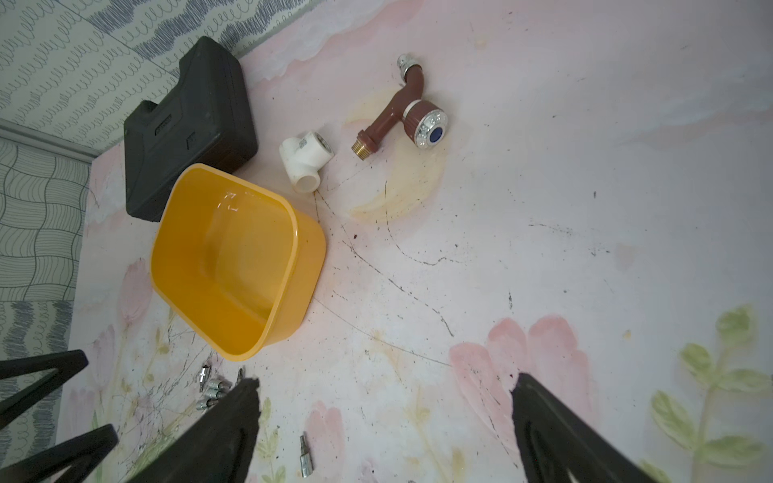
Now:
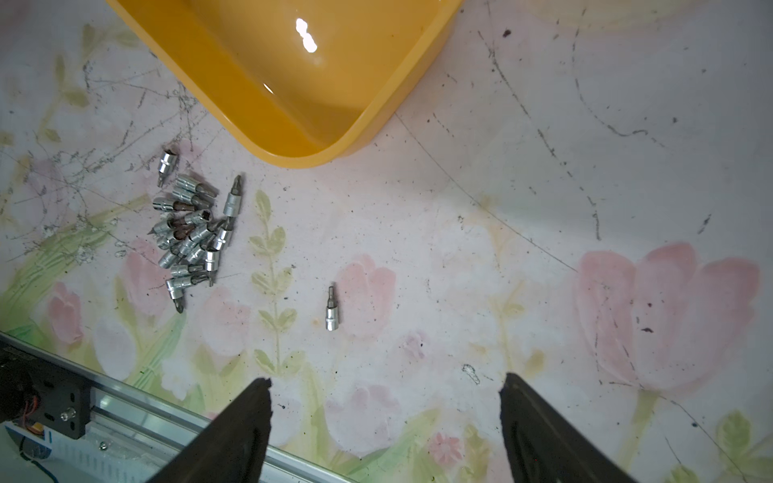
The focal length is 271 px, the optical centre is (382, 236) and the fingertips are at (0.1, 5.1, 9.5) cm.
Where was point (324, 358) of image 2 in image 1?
out of view
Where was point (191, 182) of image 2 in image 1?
[215, 382]
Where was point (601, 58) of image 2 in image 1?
[404, 229]
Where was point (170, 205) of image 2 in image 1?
[205, 403]
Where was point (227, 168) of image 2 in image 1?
[236, 365]
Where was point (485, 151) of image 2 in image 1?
[366, 302]
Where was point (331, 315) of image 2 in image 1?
[304, 462]
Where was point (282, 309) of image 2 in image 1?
[276, 469]
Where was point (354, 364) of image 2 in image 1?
out of view
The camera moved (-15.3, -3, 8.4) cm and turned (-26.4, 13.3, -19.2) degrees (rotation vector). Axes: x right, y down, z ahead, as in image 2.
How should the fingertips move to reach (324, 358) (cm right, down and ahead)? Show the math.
In image 1: out of view, so can't triangulate
Depth by eye ≈ 24.0 cm
Right of the camera ≈ -5.2 cm
Down from the camera ≈ 10.1 cm
Offset = (right, down, depth) − fingertips = (-5.2, 10.1, 24.0) − (0.1, 5.1, 9.5) = (-5.3, 5.0, 14.5) cm
Would closing now pinch that exact spot? no
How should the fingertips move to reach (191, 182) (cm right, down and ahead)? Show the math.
In image 1: (215, 382)
Lens distortion: small
Corrected for the turn = (215, 382) rotated by (26.4, -13.3, 19.2) degrees = (110, 183)
Disparity in x = 110 − 191 = -81 px
Pixels from centre = 110 − 382 = -272 px
Depth = (focal length × move right − pixels from centre × move ahead) ÷ disparity = (271 × (-15.3) − (-272) × 8.4) ÷ (-81) = (-4146.3 − (-2284.8)) ÷ (-81) = -1861.5 ÷ (-81) = 23.0 cm
Right of the camera ≈ -16.3 cm
Down from the camera ≈ -4.3 cm
Offset = (right, down, depth) − fingertips = (-16.3, -4.3, 23.0) − (0.1, 5.1, 9.5) = (-16.4, -9.4, 13.5) cm
Would closing now pinch that exact spot? no
